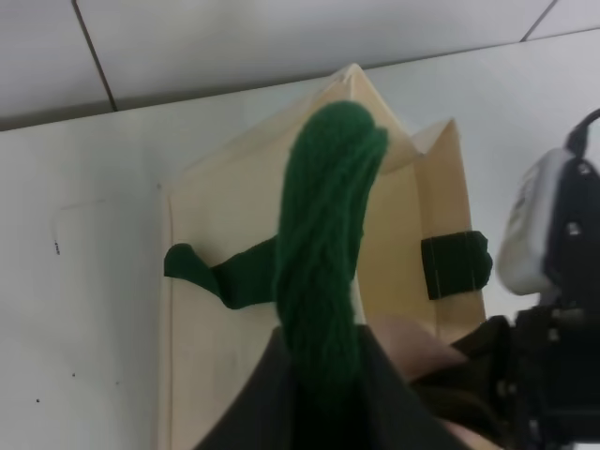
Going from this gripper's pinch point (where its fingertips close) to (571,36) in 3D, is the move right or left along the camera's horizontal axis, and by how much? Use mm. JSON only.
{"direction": "right", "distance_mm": 251}

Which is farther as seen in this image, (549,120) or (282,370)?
(549,120)

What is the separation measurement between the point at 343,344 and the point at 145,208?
36.5 cm

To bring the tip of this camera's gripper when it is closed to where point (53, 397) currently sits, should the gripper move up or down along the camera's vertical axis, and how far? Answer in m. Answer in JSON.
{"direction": "down", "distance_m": 0.085}

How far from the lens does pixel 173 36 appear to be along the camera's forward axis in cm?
42.0

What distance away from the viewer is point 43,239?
41.9 centimetres

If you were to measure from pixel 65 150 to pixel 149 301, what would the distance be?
13.4 centimetres

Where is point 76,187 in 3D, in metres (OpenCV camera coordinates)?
(-0.173, -0.032, 0.434)

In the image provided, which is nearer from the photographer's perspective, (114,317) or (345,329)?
(345,329)

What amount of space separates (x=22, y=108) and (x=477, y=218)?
14.90 inches

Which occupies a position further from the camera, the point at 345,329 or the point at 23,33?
the point at 23,33

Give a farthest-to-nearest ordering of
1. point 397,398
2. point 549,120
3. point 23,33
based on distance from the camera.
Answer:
point 549,120
point 23,33
point 397,398

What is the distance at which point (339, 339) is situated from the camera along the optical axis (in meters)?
0.098

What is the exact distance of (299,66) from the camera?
0.494 meters

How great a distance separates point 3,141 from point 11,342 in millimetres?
151

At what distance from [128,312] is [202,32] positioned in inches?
8.37

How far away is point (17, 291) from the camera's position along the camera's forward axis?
407 millimetres

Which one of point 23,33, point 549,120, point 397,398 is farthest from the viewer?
point 549,120

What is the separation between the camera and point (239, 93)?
1.577 ft

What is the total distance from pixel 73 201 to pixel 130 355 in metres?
0.123

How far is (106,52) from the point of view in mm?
419

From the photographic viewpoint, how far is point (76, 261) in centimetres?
41.9

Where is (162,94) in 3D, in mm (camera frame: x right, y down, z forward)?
(-121, -114, 483)

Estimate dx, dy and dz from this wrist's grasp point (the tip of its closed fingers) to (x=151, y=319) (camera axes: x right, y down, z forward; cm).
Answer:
(-11.6, 3.5, 29.4)

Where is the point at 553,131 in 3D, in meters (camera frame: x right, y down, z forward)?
(0.223, -0.088, 0.521)

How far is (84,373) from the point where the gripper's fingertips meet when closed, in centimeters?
32.7

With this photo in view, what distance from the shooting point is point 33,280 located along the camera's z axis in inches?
16.18
